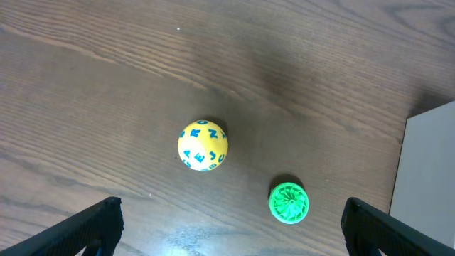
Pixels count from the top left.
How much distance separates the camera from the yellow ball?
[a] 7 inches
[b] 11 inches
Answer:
[b]
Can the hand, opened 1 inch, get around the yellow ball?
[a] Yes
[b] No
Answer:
[b]
